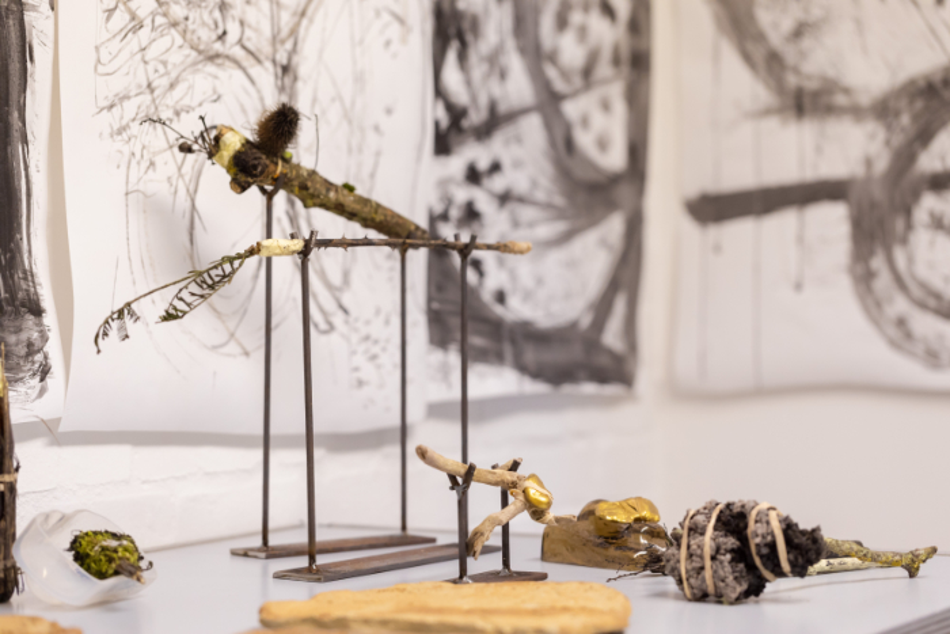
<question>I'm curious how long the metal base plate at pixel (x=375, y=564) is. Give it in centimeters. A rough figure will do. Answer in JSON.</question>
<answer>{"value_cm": 16}</answer>
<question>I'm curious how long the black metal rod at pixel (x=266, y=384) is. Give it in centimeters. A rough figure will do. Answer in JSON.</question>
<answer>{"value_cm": 28}</answer>
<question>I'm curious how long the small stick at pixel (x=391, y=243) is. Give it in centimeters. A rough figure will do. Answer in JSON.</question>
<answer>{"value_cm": 20}</answer>
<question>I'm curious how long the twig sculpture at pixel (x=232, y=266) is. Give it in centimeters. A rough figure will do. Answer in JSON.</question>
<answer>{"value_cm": 33}</answer>
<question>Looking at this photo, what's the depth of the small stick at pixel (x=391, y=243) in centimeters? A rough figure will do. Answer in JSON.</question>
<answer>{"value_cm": 112}</answer>
